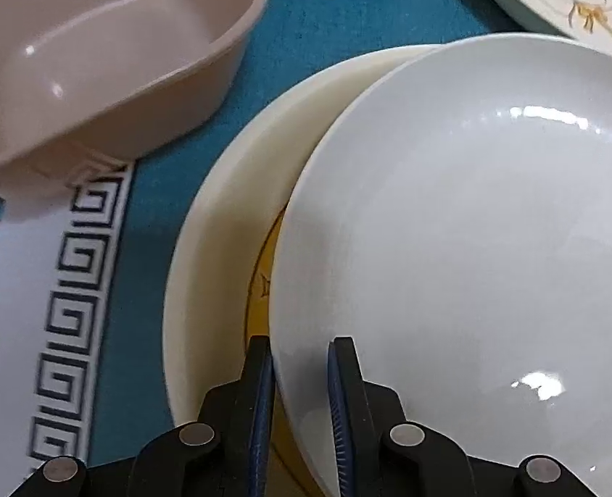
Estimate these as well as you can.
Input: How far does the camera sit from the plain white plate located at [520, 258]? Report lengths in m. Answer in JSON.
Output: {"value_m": 0.161}
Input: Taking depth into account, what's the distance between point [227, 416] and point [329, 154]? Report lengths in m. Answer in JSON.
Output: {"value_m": 0.088}
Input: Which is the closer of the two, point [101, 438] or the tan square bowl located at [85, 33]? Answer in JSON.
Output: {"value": "point [101, 438]"}
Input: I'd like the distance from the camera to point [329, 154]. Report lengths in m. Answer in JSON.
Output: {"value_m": 0.140}
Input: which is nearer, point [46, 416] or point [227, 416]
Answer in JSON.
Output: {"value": "point [227, 416]"}
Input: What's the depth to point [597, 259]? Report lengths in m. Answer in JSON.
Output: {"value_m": 0.161}
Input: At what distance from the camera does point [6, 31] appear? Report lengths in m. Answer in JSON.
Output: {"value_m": 0.188}
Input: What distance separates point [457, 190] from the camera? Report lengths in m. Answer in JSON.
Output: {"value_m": 0.164}
